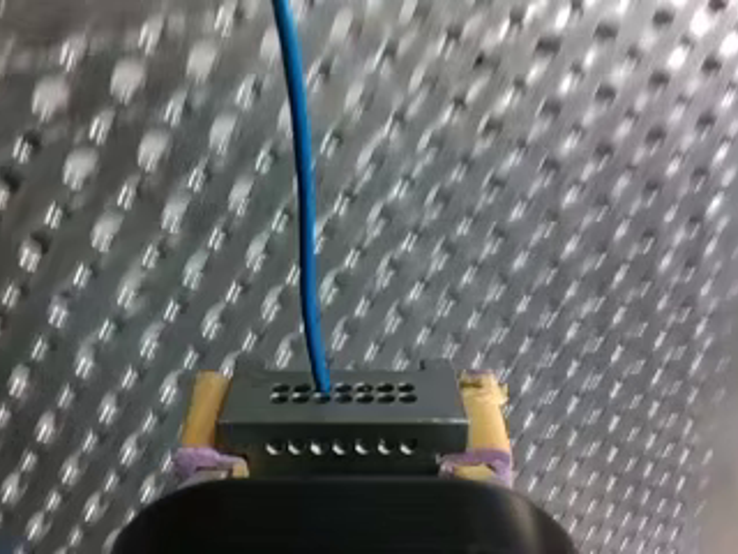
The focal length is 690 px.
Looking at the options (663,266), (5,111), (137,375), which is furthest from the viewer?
(663,266)

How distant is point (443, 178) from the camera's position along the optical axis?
0.210 meters

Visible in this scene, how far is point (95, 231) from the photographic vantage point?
0.184 m

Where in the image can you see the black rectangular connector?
(342, 423)

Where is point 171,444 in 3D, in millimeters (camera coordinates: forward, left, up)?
(221, 64, -54)

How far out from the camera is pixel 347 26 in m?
0.182

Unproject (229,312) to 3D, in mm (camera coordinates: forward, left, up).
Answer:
(207, 42, -11)

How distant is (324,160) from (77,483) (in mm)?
130

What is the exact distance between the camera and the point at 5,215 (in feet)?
0.575

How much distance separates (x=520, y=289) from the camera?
238 mm

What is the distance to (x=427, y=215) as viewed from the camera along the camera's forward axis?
0.213 meters

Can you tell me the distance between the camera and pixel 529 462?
0.279 metres

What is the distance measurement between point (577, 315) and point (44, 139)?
181 mm

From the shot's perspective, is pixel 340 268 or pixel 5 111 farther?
pixel 340 268

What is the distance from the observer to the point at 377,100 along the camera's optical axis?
0.192 metres

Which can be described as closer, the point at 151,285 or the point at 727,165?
the point at 151,285

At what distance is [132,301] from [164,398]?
3.5 centimetres

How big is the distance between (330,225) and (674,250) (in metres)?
0.130
